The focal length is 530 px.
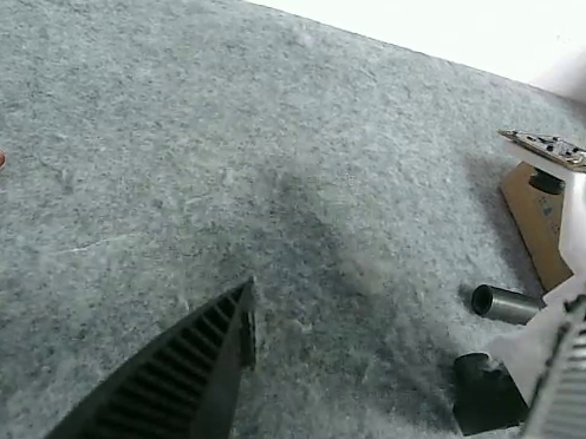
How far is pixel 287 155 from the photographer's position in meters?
0.33

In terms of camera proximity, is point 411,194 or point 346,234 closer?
point 346,234

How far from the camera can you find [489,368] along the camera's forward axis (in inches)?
10.19

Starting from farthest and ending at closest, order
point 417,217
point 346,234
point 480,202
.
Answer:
1. point 480,202
2. point 417,217
3. point 346,234

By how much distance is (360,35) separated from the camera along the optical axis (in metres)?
0.45

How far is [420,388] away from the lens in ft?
0.86

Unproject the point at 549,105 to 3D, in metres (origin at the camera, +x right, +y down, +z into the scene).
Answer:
(0.256, -0.113, 0.533)

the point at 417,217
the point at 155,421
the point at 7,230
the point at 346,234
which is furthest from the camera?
the point at 417,217

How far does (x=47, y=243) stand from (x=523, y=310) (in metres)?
0.25

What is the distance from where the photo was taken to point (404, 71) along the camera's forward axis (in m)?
0.45

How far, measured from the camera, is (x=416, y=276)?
12.07 inches

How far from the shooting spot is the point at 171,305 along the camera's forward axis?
23.4cm

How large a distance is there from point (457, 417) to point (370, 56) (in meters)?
0.29

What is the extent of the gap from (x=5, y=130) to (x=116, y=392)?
0.21 m

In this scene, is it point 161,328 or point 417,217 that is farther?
point 417,217

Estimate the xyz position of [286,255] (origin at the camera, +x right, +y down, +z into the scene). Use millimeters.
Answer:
(-3, 19, 277)

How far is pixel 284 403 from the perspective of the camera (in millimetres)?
229

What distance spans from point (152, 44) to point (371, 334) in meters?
0.22

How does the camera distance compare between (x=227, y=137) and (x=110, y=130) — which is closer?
(x=110, y=130)

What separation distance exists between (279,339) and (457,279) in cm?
13.0

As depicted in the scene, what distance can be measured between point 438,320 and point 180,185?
0.517 ft

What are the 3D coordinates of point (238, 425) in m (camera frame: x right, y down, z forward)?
(-0.022, 0.083, 0.215)

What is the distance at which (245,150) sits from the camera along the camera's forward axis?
1.026 feet
